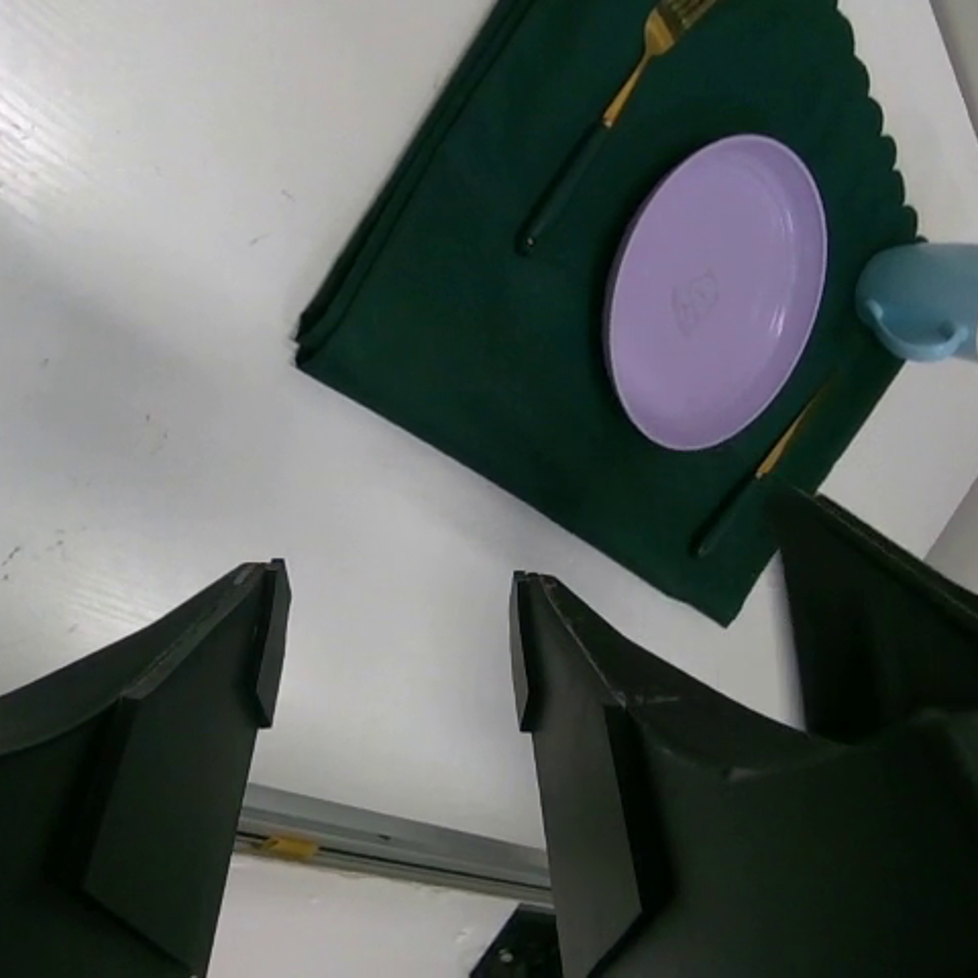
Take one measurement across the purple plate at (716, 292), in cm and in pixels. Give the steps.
Real size ≈ 20.0 cm
Edge pixels: (653, 440), (776, 141)
Apparent size = √((776 − 653)² + (440 − 141)²) = 323 px
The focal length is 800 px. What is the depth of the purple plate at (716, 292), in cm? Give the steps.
Distance = focal length × real size ÷ apparent size = 800 × 20.0 ÷ 323 = 49.5 cm
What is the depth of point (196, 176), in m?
0.353
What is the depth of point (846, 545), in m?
0.234
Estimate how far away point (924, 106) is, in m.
0.594
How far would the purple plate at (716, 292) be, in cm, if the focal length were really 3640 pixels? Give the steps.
Distance = focal length × real size ÷ apparent size = 3640 × 20.0 ÷ 323 = 225.4 cm
